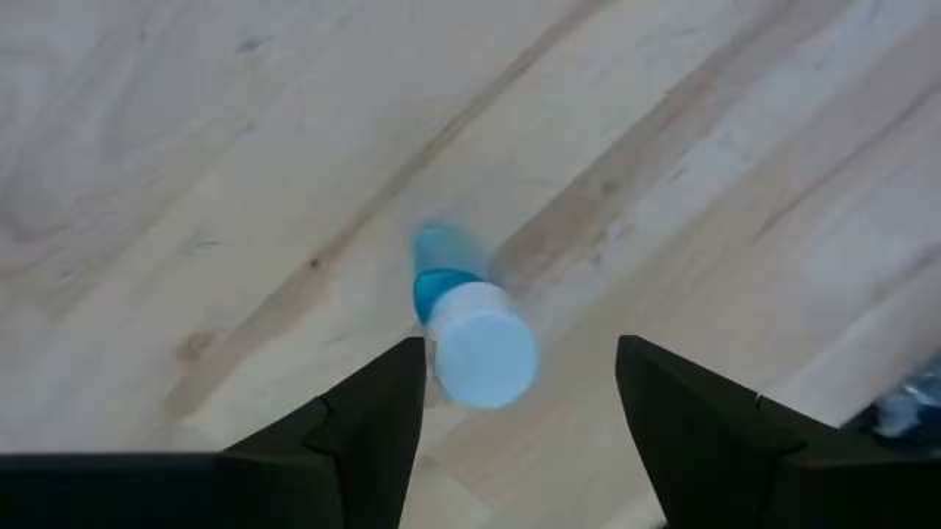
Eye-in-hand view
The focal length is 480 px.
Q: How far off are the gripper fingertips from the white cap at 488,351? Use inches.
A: 0.5
